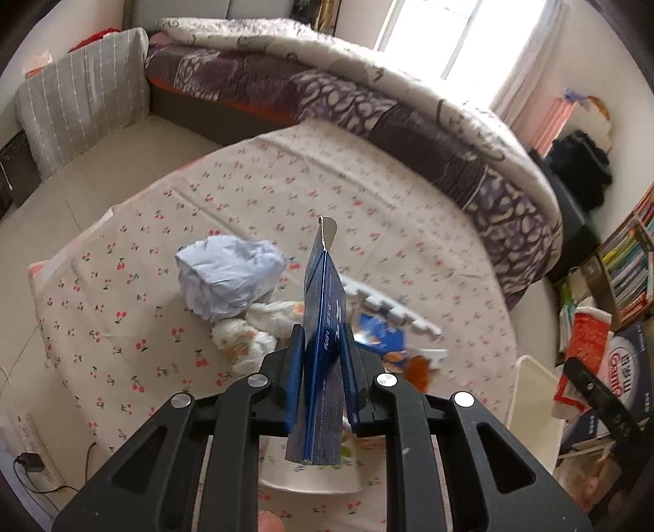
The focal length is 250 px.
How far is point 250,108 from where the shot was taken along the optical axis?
599 millimetres

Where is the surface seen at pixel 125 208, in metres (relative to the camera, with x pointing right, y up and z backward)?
(-0.281, 0.090, -0.272)

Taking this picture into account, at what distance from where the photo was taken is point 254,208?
1.077ft

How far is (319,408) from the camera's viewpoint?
3.41 inches

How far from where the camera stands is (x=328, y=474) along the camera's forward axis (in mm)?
181

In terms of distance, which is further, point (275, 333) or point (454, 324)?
point (454, 324)

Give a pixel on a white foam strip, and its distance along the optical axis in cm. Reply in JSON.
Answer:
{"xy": [393, 311], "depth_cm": 25.6}

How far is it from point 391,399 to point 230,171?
1.274 feet

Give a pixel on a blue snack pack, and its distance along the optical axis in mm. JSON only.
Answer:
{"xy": [382, 340], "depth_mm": 231}

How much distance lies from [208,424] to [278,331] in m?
0.169

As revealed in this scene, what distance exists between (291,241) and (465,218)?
1.262ft

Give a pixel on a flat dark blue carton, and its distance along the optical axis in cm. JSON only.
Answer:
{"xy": [325, 311], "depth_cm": 11.6}

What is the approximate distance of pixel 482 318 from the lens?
1.074ft

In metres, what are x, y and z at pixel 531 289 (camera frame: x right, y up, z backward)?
(0.959, -0.083, -0.859)

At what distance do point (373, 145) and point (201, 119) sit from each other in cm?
69.8

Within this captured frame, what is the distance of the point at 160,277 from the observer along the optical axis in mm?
243

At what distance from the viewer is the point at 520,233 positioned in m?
0.444

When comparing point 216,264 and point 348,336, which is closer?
point 348,336

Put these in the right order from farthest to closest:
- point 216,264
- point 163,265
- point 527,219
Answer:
1. point 527,219
2. point 163,265
3. point 216,264

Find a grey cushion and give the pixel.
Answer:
(82, 107)

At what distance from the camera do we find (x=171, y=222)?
284 millimetres

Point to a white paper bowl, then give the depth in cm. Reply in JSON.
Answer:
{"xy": [311, 475], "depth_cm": 17.8}

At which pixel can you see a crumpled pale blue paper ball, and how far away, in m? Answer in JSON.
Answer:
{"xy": [229, 278], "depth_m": 0.206}
